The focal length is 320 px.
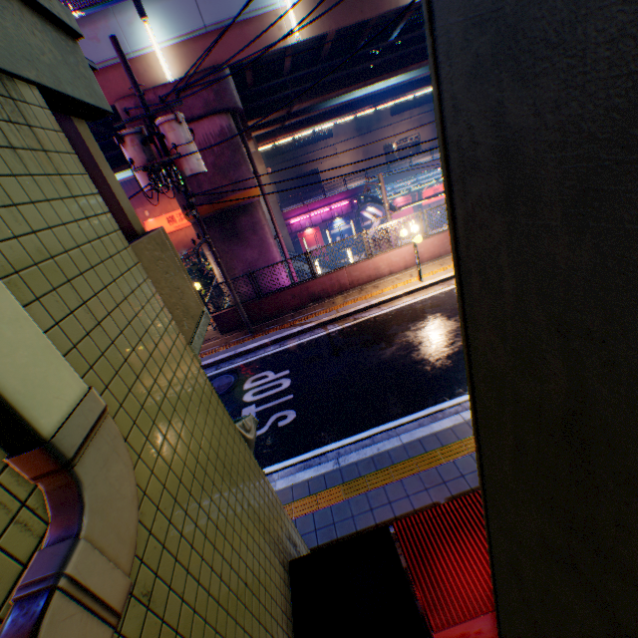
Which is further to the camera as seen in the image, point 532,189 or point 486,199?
point 486,199

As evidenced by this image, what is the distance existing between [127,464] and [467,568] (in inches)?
120

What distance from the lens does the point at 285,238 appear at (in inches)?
1232

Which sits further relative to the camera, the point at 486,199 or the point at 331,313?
the point at 331,313

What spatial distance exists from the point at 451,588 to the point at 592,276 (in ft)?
10.7

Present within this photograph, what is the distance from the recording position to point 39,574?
3.07ft

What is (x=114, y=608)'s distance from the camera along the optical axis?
104 cm

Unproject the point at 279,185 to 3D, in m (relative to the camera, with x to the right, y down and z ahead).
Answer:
(-6.66, -22.52, 53.97)

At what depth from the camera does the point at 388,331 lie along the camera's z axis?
10742 millimetres

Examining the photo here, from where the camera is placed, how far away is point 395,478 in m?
5.96

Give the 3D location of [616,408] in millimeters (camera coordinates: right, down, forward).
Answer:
(652, 195, 699)

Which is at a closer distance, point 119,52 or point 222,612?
point 222,612

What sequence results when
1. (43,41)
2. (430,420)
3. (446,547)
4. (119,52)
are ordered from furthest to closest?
(119,52), (430,420), (446,547), (43,41)

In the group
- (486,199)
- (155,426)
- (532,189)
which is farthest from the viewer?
(155,426)

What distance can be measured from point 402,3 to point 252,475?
16.7 meters

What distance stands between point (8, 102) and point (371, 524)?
21.3 ft

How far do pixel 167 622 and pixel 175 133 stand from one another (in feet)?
35.7

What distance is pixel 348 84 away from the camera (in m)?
15.8

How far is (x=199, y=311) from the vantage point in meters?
3.80

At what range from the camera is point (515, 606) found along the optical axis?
1.91 m

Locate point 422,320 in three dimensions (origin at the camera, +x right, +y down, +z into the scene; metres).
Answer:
(3.46, 0.05, 10.70)

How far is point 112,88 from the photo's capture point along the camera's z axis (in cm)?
1177

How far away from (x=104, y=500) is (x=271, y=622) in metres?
2.46
